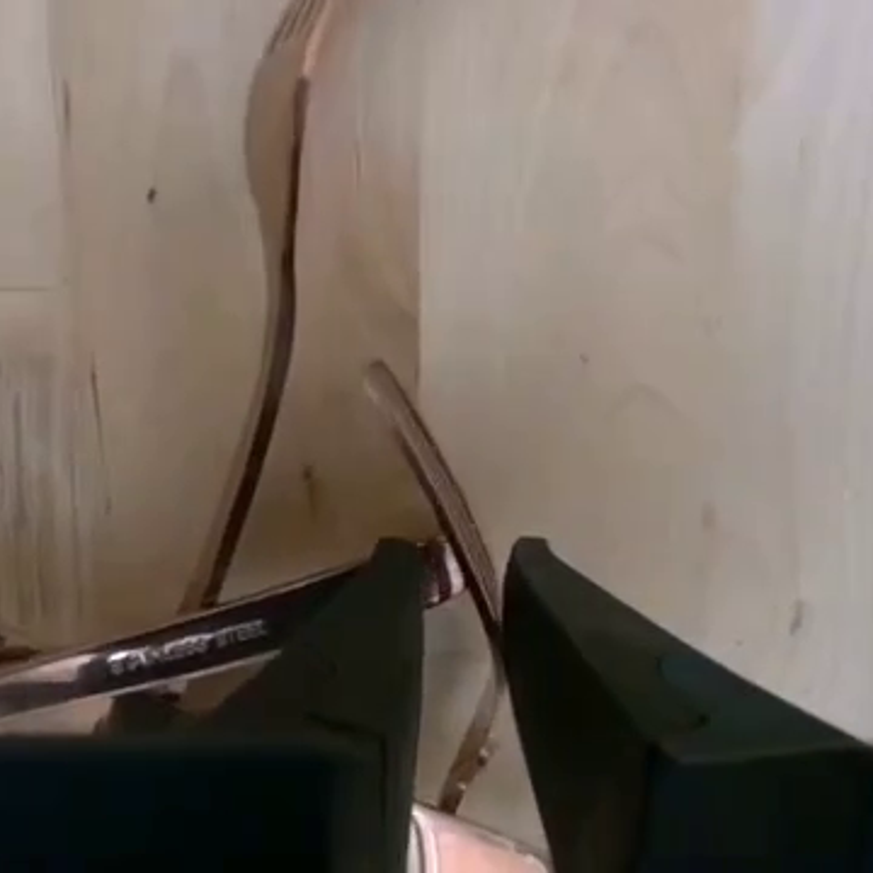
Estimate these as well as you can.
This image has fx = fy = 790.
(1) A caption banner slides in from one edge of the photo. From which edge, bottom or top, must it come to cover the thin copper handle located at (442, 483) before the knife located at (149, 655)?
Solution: top
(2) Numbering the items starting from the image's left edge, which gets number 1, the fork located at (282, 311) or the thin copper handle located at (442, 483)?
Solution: the fork
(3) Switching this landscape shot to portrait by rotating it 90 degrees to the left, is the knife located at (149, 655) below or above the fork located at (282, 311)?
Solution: below
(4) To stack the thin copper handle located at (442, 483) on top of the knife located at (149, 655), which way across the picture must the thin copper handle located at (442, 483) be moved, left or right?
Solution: left
